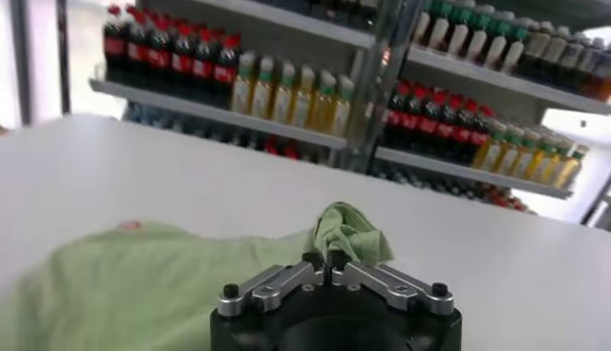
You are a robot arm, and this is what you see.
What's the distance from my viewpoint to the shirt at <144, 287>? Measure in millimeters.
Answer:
266 millimeters
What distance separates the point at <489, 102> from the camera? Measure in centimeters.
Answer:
147.8 centimeters
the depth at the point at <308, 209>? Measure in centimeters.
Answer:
46.9 centimeters
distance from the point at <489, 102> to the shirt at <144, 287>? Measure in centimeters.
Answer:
163.4 centimeters
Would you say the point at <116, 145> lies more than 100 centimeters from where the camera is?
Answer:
no
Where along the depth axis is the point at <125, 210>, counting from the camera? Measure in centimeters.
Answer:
35.6 centimeters
